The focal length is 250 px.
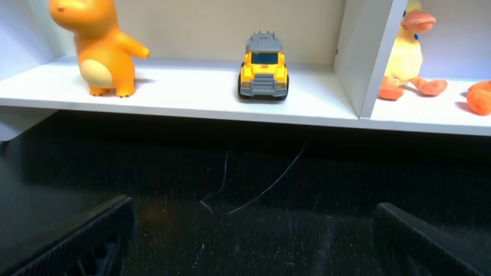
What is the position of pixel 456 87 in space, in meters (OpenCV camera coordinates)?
(0.314, -0.075, 0.356)

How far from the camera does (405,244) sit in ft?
0.251

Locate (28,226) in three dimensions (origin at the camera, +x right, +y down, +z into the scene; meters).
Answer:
(-0.233, 0.097, 0.271)

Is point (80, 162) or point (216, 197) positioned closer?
point (216, 197)

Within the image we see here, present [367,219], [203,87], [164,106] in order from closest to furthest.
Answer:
[367,219] → [164,106] → [203,87]

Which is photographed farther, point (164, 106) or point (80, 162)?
point (80, 162)

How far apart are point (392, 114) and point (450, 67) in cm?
19.3

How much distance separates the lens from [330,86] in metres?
0.363

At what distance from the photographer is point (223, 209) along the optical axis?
0.954 ft

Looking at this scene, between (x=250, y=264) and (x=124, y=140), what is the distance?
290mm

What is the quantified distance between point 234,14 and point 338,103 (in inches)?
9.15

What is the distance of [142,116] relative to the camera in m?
0.471

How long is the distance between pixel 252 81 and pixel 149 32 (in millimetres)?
273

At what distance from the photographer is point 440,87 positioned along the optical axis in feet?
1.032

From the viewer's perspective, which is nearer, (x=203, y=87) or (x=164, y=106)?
(x=164, y=106)

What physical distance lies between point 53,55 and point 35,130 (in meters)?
0.153

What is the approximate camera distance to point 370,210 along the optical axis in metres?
0.287

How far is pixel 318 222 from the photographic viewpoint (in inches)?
10.85

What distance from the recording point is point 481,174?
0.335 metres

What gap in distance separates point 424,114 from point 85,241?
0.345 metres

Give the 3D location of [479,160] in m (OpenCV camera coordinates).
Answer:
(0.351, 0.032, 0.360)

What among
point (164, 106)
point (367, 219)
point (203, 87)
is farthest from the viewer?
point (203, 87)

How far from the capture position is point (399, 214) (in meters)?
0.084
